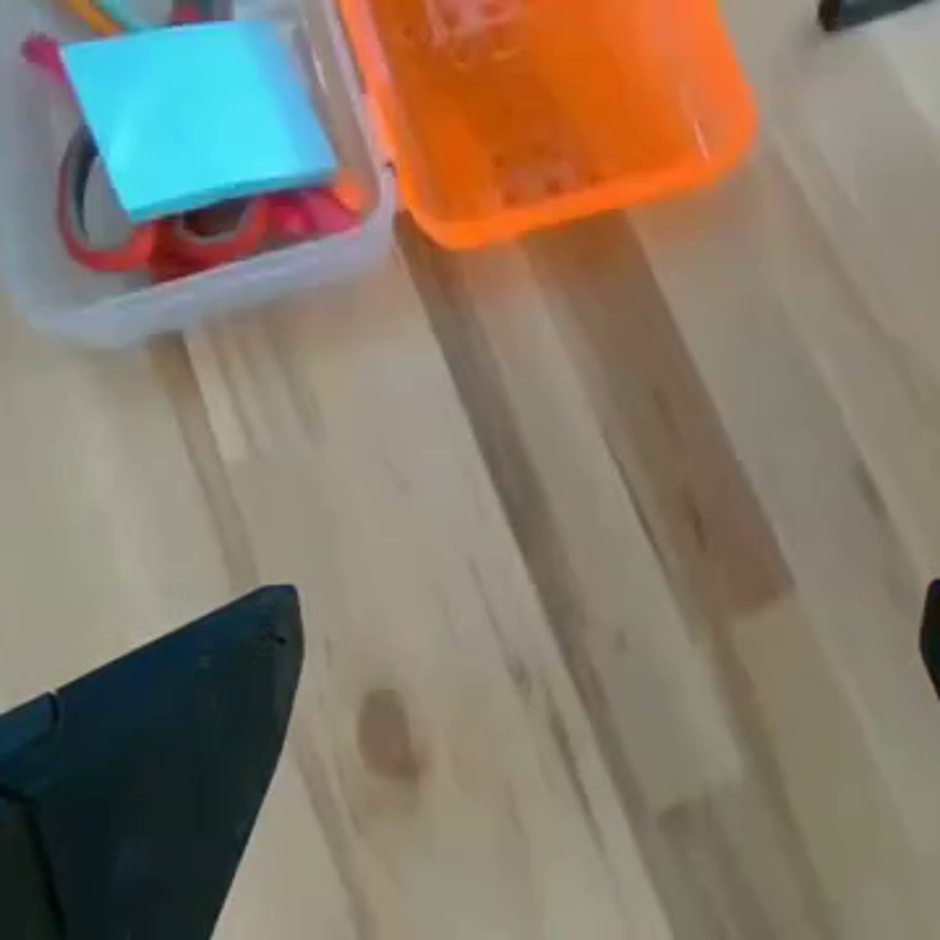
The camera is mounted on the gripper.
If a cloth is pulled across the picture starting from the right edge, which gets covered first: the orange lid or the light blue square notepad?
the orange lid
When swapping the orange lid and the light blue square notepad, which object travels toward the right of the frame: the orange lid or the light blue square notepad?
the light blue square notepad
